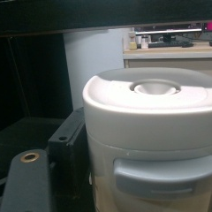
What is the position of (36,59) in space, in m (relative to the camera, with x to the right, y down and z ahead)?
(-0.518, -0.353, 1.547)

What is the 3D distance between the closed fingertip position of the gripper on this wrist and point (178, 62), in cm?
137.7

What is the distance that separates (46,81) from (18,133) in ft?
4.30

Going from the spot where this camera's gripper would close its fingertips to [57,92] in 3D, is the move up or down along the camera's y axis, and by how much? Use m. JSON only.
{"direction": "up", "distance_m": 0.118}

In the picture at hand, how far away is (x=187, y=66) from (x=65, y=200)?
1.35 meters

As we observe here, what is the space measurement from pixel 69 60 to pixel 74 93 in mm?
298

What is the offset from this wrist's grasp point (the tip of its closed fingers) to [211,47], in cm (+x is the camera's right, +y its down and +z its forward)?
(73.7, -43.3, 118.2)

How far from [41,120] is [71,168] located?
350 millimetres

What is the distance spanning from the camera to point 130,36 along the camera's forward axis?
1.49 meters

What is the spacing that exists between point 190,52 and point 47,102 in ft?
3.96

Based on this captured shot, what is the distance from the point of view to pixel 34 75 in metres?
1.61

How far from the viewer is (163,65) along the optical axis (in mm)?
1399

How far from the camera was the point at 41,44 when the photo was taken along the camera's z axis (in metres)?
1.48

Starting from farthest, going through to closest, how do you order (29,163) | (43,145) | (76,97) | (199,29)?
(76,97) → (199,29) → (43,145) → (29,163)

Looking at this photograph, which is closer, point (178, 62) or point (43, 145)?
point (43, 145)

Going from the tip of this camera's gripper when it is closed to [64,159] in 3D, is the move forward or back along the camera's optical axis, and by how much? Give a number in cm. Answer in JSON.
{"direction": "back", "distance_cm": 3.6}

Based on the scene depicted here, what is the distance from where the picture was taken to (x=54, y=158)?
0.246ft

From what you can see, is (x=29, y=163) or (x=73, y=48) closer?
(x=29, y=163)

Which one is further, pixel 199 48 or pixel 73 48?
pixel 73 48

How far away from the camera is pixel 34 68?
1.59 meters

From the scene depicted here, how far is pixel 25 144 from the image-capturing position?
0.32 m

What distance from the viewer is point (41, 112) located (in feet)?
5.56

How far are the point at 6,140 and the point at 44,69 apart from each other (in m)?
1.30

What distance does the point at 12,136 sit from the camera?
355mm

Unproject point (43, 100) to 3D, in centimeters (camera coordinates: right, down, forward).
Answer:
(-51.1, -4.8, 170.0)

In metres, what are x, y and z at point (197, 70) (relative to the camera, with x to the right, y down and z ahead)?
(0.664, -0.261, 1.315)

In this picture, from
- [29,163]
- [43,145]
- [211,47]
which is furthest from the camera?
[211,47]
